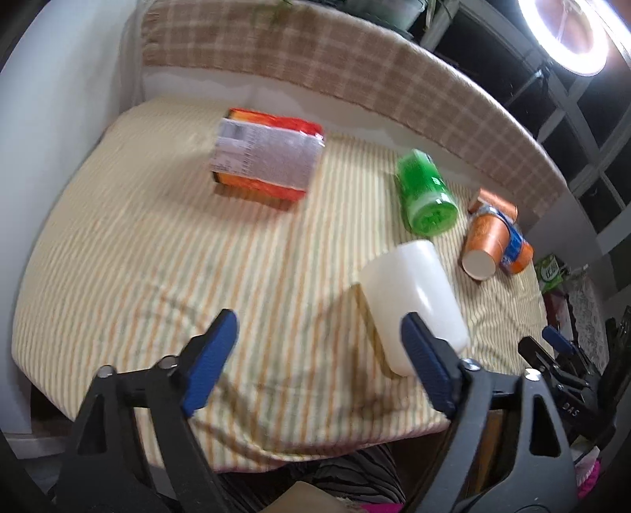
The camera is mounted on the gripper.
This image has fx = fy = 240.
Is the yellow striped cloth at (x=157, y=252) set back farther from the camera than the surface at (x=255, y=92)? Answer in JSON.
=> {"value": false}
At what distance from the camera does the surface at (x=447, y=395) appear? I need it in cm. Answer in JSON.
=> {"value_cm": 6.1}
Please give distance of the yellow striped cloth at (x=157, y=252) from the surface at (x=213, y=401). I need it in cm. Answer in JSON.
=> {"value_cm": 13.1}
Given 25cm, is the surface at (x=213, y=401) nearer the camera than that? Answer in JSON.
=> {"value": true}
